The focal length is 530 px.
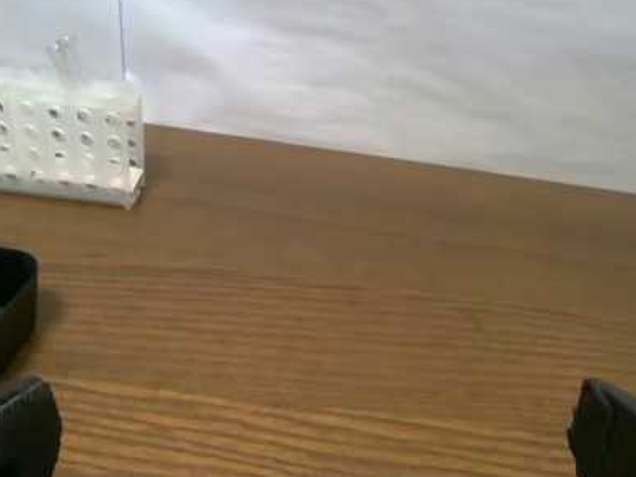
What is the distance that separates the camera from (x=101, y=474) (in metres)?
0.254

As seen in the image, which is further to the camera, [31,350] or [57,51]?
[57,51]

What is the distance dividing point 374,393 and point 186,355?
11.9 centimetres

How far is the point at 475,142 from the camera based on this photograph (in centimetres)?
62.5

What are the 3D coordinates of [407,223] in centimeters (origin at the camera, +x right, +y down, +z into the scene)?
(8.5, -1.4, 50.7)

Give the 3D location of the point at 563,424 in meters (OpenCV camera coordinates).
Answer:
(0.153, 0.115, 0.327)

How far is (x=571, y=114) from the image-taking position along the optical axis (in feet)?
1.978

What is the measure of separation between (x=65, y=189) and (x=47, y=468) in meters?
0.404

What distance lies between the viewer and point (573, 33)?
55.4 centimetres

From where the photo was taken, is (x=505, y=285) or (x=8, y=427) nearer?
(x=8, y=427)

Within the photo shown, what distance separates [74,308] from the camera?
347 millimetres

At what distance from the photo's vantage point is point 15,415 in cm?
8.5

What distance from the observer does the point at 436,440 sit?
0.994 feet

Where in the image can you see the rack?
[18,135]

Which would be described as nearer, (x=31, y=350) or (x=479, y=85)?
(x=31, y=350)

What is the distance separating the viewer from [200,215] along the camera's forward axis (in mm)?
467

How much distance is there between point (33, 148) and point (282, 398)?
0.297m

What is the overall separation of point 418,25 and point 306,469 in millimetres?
456
